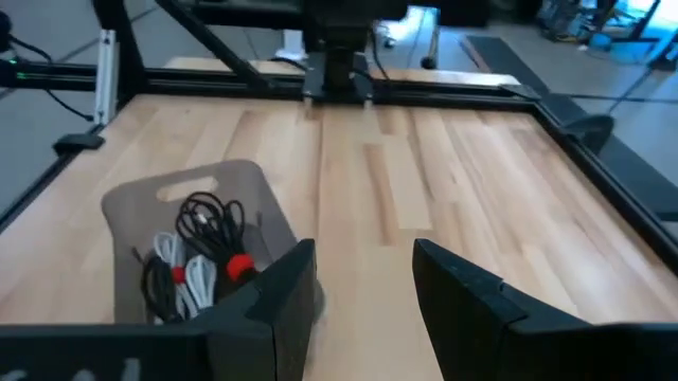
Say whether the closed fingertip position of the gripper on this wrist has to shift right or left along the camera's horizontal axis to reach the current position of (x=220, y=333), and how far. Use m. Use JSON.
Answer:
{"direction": "left", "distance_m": 0.023}

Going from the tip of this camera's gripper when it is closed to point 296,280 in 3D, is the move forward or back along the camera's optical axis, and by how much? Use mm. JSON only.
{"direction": "back", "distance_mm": 34}

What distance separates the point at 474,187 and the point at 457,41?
371.9 centimetres

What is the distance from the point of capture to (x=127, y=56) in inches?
22.10

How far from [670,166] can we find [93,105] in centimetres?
291.3

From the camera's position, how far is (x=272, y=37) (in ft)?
2.967

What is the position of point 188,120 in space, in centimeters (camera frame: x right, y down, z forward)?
(-23.7, -11.8, 54.5)

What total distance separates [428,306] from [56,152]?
1.837ft

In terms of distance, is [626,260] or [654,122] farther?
[654,122]

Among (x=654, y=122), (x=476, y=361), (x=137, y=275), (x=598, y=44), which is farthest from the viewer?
(x=598, y=44)

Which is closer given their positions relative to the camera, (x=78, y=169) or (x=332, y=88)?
(x=78, y=169)

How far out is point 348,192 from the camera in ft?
1.440

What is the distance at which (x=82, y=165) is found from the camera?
444 millimetres

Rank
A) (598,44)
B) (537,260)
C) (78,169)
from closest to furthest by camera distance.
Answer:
(537,260) < (78,169) < (598,44)

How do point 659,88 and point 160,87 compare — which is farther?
point 659,88

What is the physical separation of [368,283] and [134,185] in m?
0.235

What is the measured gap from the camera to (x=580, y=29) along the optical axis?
3.831m

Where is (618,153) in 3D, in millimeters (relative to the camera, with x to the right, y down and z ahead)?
(1822, -263, 2210)

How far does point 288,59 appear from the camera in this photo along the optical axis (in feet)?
2.383

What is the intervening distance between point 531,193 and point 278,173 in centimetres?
34.2

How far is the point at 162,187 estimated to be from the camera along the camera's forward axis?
0.320m

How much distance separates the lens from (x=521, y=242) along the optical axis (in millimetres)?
391

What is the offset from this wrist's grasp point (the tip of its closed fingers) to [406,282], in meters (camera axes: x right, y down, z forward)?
(0.058, 0.069, 0.233)

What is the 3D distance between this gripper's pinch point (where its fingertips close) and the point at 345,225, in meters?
0.286

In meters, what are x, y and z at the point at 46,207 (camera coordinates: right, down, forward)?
(-0.328, 0.015, 0.384)

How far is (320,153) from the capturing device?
498mm

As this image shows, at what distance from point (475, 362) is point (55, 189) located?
498mm
